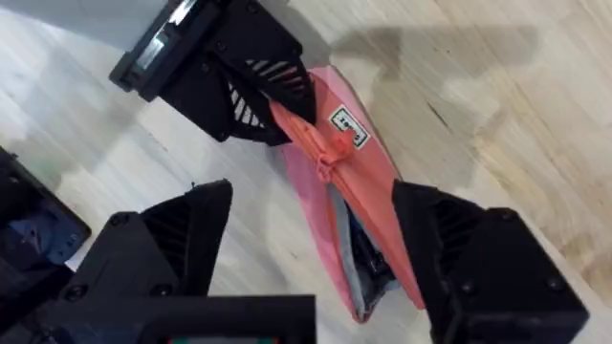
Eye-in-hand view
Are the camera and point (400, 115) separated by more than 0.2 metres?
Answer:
Yep.
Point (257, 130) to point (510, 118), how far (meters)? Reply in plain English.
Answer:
I'd say 0.227 metres.
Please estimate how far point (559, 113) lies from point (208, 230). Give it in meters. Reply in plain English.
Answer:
0.316 metres
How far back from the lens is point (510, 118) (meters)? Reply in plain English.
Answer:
Roughly 0.315 metres from the viewpoint.
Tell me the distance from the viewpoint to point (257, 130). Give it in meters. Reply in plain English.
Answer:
Looks like 0.257 metres.
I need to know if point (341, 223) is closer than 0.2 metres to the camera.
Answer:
Nope.
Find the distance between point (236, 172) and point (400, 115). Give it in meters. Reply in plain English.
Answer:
I'd say 0.176 metres.
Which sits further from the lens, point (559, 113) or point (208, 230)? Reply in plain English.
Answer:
Point (559, 113) is farther.
